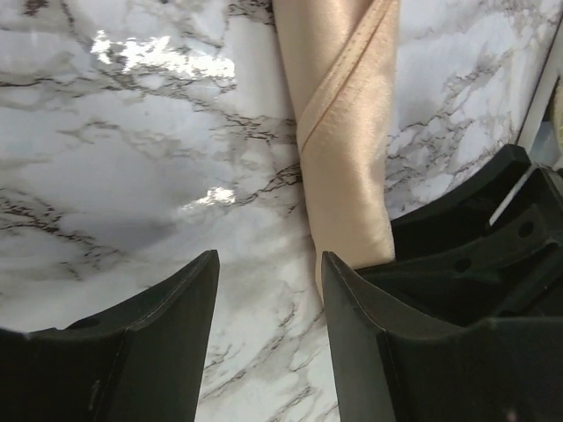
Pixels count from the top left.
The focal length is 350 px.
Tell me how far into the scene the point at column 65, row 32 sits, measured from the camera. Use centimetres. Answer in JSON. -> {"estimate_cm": 11.0}
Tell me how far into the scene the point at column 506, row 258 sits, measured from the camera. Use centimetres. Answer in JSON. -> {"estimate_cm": 15.1}
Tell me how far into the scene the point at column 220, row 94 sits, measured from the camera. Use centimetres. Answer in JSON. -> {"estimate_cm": 15.2}
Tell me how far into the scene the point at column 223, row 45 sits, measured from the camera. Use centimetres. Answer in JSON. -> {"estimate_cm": 14.5}
